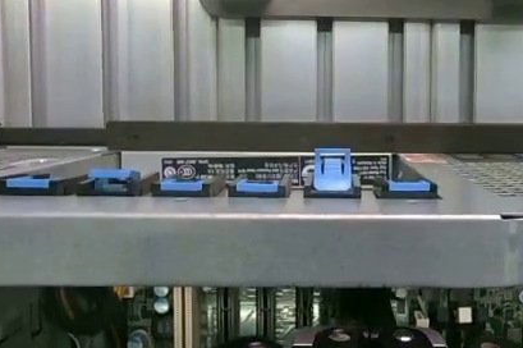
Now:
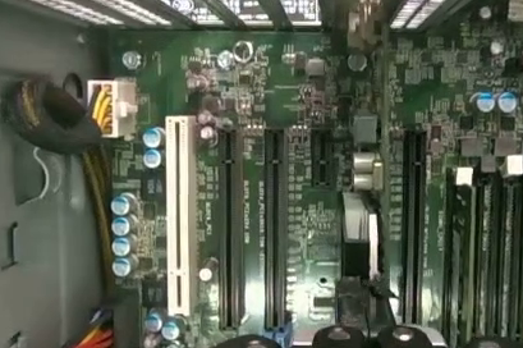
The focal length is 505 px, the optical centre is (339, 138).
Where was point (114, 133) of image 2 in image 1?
[130, 294]
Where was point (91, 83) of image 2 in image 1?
hidden
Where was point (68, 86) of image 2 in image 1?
hidden
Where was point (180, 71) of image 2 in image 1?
hidden
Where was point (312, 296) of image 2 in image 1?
out of view
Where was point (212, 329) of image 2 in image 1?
out of view
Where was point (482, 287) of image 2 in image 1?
out of view
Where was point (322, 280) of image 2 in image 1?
out of view
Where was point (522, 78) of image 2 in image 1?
hidden
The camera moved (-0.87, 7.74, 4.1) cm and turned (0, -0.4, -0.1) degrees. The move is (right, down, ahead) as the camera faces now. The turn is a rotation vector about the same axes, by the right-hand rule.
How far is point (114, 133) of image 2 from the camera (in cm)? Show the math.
Same point in image 1: (130, 294)
Lens distortion: small
Without the rotation = (130, 294) rotated by (0, 0.4, 0.1) degrees = (134, 293)
Disparity in y = 293 - 133 = 160 px
Pixels from centre = 293 - 138 = 155 px
Depth = (focal length * move down - pixels from centre * move ahead) / disparity = (505 * 7.74 - 155 * 4.1) / 160 = (3908.7 - 635.5) / 160 = 3273.2 / 160 = 20.5 cm
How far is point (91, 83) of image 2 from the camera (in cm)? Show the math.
Same point in image 1: hidden, so can't triangulate
Estimated depth ≈ 20.3 cm
